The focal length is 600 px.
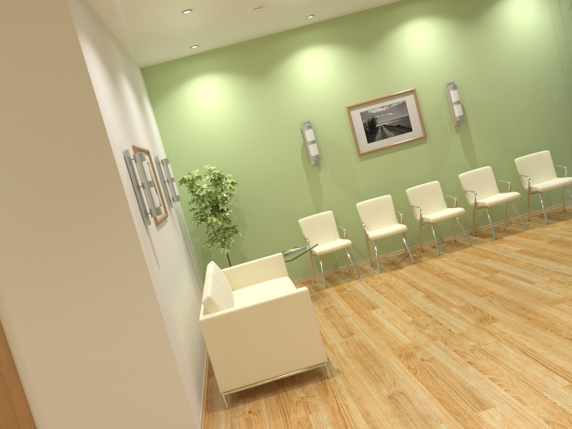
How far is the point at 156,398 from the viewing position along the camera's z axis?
4.12 metres

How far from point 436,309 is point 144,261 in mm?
2936

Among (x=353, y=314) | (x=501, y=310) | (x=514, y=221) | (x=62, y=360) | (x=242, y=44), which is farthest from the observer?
(x=514, y=221)

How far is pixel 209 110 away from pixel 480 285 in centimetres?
416

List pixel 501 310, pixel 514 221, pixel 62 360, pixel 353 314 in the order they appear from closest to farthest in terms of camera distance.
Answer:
pixel 62 360, pixel 501 310, pixel 353 314, pixel 514 221

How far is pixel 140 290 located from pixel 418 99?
5532 mm

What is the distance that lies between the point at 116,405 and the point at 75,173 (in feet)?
5.29

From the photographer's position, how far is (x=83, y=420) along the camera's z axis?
408 cm

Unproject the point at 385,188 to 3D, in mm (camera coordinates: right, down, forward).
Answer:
(1378, -356, 8380)

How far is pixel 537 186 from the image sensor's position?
7.93 m

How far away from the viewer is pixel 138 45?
664 centimetres

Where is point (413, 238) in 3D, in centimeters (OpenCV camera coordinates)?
(180, 34, 848)

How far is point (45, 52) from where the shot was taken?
388 centimetres

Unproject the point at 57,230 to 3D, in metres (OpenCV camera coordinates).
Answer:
(-1.52, 0.11, 3.97)

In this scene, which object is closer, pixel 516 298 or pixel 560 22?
pixel 516 298

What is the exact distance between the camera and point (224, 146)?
8102 millimetres

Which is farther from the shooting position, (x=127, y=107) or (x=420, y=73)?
(x=420, y=73)

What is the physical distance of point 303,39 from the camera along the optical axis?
8.12 meters

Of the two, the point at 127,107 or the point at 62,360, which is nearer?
the point at 62,360

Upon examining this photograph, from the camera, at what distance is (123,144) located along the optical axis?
4.54 metres

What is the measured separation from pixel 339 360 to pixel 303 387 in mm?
510

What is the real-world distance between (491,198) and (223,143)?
3642 mm

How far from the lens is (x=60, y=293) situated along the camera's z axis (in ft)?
13.1
